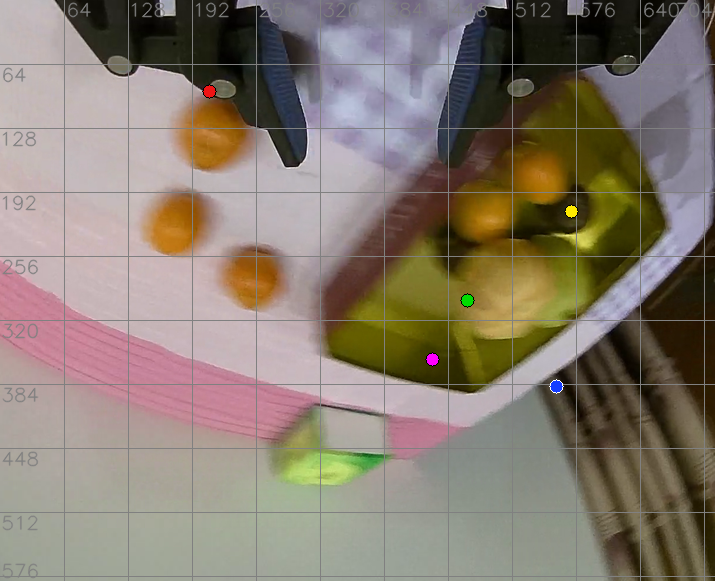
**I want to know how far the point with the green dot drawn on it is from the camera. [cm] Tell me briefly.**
Somewhere near 20.3 centimetres.

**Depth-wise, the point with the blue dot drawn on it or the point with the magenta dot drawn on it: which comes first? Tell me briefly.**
It's the point with the magenta dot drawn on it.

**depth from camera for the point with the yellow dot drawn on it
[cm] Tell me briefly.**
Looks like 21.5 centimetres.

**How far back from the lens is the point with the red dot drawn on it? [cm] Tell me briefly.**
The depth is 7.2 centimetres.

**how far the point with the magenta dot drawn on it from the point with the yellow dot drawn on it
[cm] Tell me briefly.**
I'd say 17.7 centimetres.

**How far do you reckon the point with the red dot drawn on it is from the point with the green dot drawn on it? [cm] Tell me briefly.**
approx 17.2 centimetres

